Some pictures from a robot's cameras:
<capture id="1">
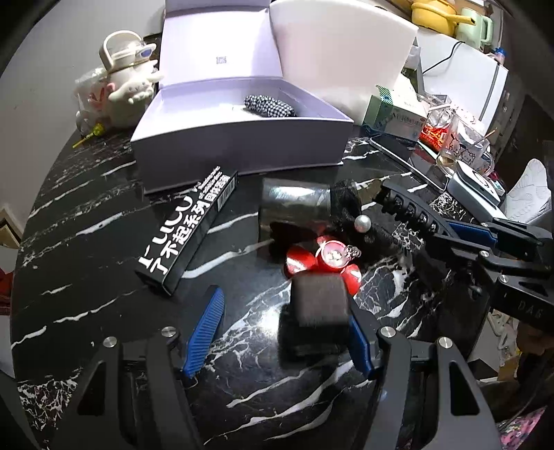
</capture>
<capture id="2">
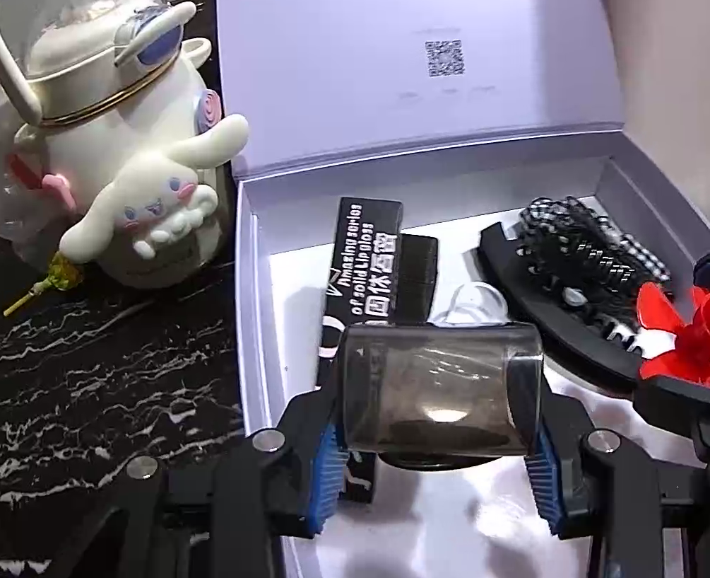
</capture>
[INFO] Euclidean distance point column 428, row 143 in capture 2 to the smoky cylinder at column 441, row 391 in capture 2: 15.2 centimetres
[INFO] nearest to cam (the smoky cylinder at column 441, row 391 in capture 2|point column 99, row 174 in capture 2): the smoky cylinder at column 441, row 391 in capture 2
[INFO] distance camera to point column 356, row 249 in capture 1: 12.6 centimetres
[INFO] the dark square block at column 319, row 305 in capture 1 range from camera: 8.9 centimetres
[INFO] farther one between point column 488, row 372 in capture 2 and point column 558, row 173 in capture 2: point column 558, row 173 in capture 2
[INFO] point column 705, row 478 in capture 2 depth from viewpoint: 5.7 centimetres
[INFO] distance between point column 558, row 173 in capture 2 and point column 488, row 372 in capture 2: 19.2 centimetres
